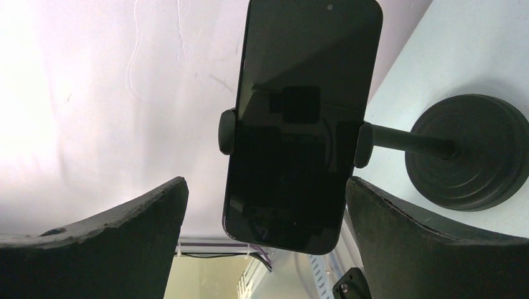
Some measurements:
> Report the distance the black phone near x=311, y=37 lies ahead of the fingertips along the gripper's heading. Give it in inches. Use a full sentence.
The gripper's remaining advance to be level with the black phone near x=311, y=37 is 2.1in.
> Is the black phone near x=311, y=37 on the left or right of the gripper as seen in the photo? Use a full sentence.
To reach the black phone near x=311, y=37, the hand has to go right.
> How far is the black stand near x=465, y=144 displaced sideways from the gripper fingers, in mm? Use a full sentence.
With respect to the gripper tips, the lateral displacement of the black stand near x=465, y=144 is 183mm to the right.
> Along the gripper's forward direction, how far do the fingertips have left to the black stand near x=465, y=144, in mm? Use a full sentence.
Looking down the gripper's axis, the fingertips are behind the black stand near x=465, y=144 by 77mm.
